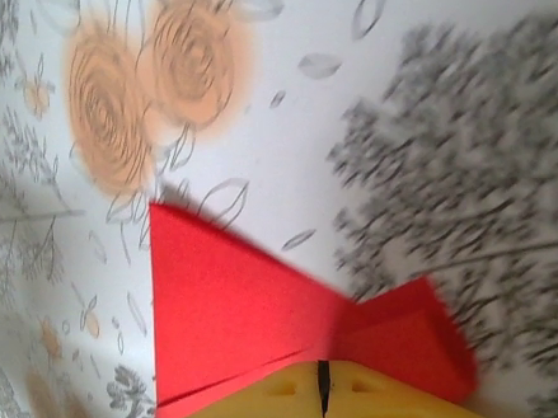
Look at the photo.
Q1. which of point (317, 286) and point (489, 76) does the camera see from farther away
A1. point (317, 286)

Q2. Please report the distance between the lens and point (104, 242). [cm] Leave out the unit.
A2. 15

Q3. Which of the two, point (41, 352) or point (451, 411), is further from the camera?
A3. point (41, 352)

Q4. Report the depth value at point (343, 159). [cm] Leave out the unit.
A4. 8

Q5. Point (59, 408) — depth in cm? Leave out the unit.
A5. 23

